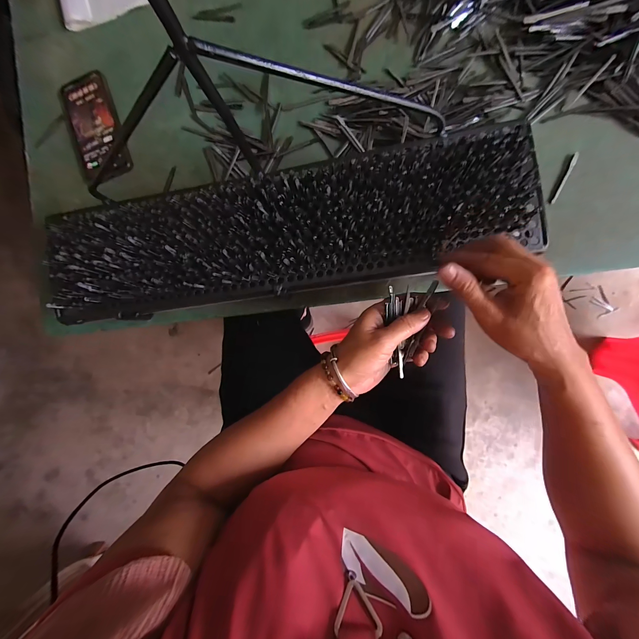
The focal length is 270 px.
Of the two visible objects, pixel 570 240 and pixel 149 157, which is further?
pixel 149 157

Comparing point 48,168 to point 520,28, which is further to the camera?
point 48,168

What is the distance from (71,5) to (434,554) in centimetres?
84.4

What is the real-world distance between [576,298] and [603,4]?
2.779 feet

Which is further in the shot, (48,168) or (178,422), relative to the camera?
(178,422)

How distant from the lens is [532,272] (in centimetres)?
21.8

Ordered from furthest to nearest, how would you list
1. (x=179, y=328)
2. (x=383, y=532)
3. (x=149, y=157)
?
(x=179, y=328)
(x=149, y=157)
(x=383, y=532)

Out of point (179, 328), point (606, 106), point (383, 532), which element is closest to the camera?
point (383, 532)

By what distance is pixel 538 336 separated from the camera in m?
0.222

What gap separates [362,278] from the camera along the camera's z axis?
0.322 metres

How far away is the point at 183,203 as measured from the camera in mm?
327

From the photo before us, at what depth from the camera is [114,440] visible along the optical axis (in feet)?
3.737

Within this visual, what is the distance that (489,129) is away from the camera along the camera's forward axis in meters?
0.300

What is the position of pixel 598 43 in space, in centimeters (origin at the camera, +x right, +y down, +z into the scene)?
(33.2, -32.9, 32.7)

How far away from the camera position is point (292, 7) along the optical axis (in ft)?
1.311

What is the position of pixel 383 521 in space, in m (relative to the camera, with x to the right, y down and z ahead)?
(0.052, 0.163, 0.222)

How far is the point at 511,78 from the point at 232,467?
58.0 cm

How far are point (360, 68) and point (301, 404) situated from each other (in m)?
0.456

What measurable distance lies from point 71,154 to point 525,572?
74.6cm

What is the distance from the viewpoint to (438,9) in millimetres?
360

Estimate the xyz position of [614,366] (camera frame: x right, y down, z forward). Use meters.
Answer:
(0.914, 0.145, 0.850)

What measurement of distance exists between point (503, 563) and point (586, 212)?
0.406 m

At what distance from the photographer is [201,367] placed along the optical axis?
41.49 inches
